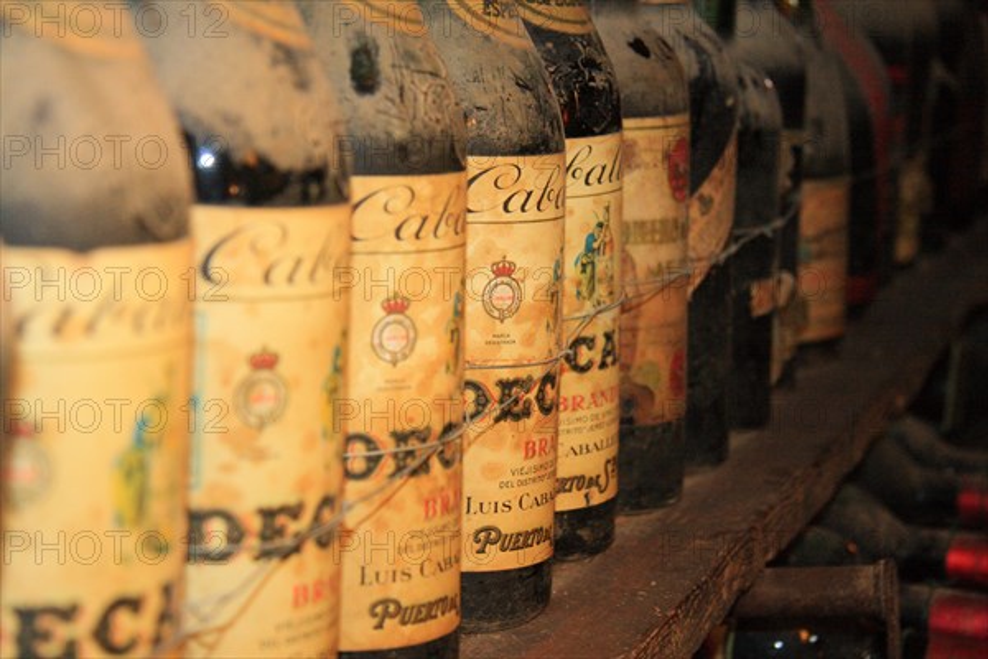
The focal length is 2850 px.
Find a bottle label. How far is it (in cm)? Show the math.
Pixel: (402, 412)
Edges: (396, 646), (412, 178)
Size in the image = √((412 − 396)² + (646 − 178)²) = 468 px
True size ≈ 14.9 cm
Distance = focal length × true size / size in the image = 2850 × 14.9 / 468 = 90.7 cm
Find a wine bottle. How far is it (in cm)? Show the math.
Pixel: (754, 247)
Edges: (751, 425), (758, 70)
Size in the image = √((758 − 751)² + (425 − 70)²) = 355 px
True size ≈ 16.6 cm
Distance = focal length × true size / size in the image = 2850 × 16.6 / 355 = 133.3 cm
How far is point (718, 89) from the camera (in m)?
1.23
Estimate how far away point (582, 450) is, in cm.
109.2
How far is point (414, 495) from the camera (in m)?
0.92
